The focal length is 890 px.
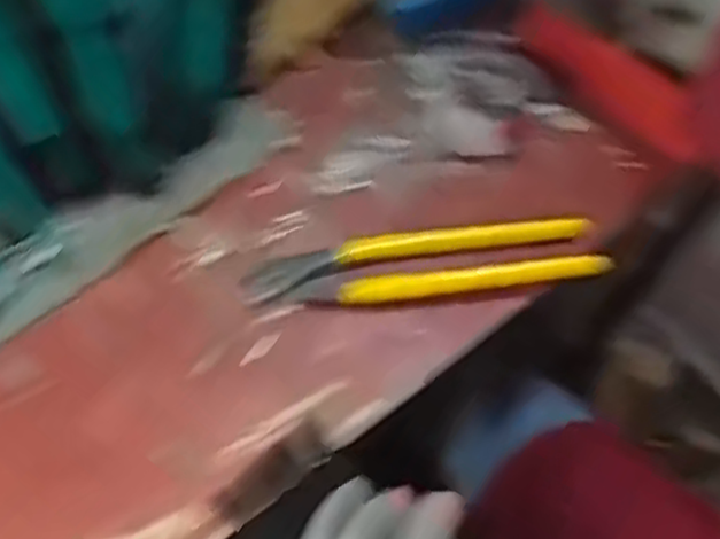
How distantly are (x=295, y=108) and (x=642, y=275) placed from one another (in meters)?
0.532

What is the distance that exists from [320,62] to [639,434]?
0.762 m

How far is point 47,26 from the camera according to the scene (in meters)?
0.447

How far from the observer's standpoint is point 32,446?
460 mm

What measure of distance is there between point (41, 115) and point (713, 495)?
990 millimetres

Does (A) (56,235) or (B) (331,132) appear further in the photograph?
(B) (331,132)

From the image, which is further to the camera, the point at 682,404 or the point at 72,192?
the point at 682,404

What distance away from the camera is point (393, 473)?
71.7 cm

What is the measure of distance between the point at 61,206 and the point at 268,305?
0.131 m

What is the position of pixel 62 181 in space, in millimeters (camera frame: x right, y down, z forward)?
(-167, -49, 492)

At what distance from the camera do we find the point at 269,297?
492mm

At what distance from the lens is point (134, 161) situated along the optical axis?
50.2cm

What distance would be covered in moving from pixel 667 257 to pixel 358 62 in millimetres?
486

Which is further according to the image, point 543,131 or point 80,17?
point 543,131

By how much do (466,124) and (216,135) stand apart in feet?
0.493

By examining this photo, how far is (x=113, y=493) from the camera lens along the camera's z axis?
458 mm

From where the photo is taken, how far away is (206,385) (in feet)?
1.556

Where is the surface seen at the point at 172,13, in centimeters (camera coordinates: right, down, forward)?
(-10.2, -13.9, 47.8)

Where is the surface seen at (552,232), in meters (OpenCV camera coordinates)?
(0.110, -0.021, 0.512)

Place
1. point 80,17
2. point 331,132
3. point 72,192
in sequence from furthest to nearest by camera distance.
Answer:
1. point 331,132
2. point 72,192
3. point 80,17

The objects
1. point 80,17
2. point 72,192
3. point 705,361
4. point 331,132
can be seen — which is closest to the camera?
point 80,17

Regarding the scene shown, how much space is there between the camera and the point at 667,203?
0.840 metres

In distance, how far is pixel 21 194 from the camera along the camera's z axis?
1.601 feet
